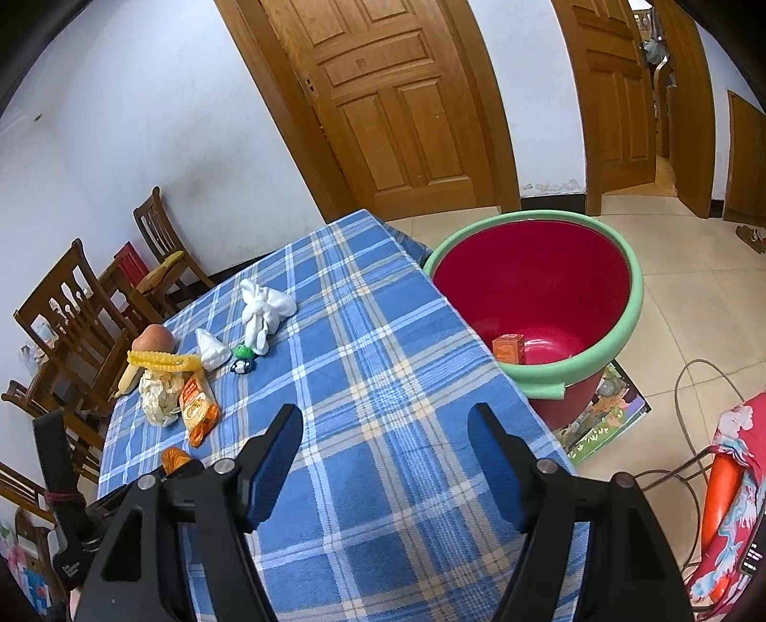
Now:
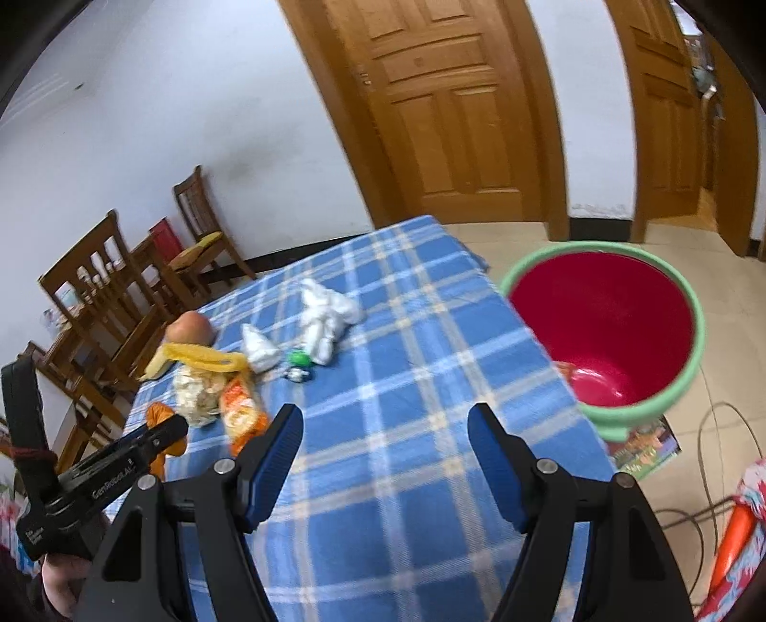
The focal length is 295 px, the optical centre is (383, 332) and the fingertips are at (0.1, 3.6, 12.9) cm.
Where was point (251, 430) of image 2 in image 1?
[203, 419]
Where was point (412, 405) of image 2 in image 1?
[336, 379]
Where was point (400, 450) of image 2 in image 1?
[326, 420]
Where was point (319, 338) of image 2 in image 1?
[257, 331]
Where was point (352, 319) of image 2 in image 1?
[288, 311]
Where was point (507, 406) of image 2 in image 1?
[421, 370]
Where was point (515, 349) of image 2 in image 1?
[431, 319]
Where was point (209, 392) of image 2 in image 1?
[169, 392]
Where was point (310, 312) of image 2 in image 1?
[248, 309]
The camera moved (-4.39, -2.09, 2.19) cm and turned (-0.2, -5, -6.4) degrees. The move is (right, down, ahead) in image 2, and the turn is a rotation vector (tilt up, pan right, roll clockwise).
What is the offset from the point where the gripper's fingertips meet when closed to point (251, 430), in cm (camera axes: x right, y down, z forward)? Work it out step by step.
In image 1: (203, 419)
Lens distortion: significant, but it mostly cancels in the depth
Without the rotation = (203, 419) rotated by (0.2, 5, 6.4) degrees = (229, 396)
Disparity in y = 396 - 430 = -34 px
Pixels from centre = 396 - 332 = 64 px
Depth = (focal length · move down - pixels from centre · move ahead) / disparity = (295 · (-2.09) - 64 · 2.19) / (-34) = (-616.55 - 140.16) / (-34) = -756.71 / (-34) = 22.3 cm
Right of the camera ≈ -11.3 cm
Down from the camera ≈ 8.3 cm
Offset = (right, down, depth) - fingertips = (-11.3, 8.3, 22.3) - (0.1, 3.6, 12.9) = (-11.4, 4.7, 9.4) cm
Between the fingers? no
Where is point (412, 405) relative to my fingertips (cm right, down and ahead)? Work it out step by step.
In image 1: (336, 379)
Lens distortion: small
Without the rotation = (336, 379) rotated by (0.2, 5, 6.4) degrees = (357, 373)
Disparity in x = 357 - 412 = -55 px
Pixels from centre = 357 - 383 = -26 px
Depth = (focal length · move right - pixels from centre · move ahead) / disparity = (295 · (-4.39) - (-26) · 2.19) / (-55) = (-1295.05 - (-56.94)) / (-55) = -1238.11 / (-55) = 22.5 cm
Right of the camera ≈ 2.3 cm
Down from the camera ≈ 5.7 cm
Offset = (right, down, depth) - fingertips = (2.3, 5.7, 22.5) - (0.1, 3.6, 12.9) = (2.2, 2.1, 9.6) cm
Between the fingers? no
